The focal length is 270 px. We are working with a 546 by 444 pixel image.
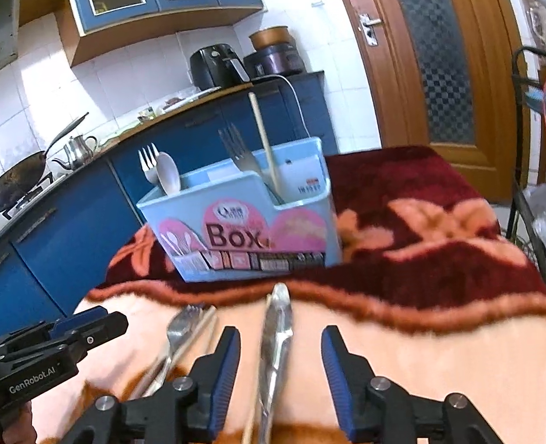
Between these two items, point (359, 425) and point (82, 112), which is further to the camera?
point (82, 112)

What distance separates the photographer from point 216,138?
38.18 inches

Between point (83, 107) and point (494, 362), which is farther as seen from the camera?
point (83, 107)

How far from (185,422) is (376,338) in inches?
5.62

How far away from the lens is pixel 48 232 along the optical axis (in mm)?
562

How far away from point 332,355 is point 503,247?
0.694 ft

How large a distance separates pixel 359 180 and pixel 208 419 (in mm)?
375

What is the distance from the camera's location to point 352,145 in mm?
1570

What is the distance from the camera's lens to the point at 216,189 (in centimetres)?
22.1

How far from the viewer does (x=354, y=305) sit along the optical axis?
0.192 meters

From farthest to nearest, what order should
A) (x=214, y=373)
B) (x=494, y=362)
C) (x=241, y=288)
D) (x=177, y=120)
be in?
(x=177, y=120) → (x=241, y=288) → (x=494, y=362) → (x=214, y=373)

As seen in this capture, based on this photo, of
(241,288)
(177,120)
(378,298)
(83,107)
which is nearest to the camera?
(378,298)

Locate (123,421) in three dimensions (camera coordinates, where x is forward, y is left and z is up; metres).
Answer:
(0.056, 0.047, -0.059)

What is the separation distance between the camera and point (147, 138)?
30.26 inches

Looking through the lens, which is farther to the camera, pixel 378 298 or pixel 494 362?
pixel 378 298

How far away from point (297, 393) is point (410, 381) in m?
0.073

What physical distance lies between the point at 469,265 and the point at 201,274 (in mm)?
267

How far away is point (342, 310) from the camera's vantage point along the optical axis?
7.57 inches

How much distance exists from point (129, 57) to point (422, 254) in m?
1.530

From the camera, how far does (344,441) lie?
0.107 metres

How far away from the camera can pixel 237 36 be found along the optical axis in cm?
154.1

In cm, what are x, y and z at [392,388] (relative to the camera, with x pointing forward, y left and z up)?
(6.5, -3.7, -5.0)

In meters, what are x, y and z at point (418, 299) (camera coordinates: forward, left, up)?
(0.175, -0.109, -0.055)
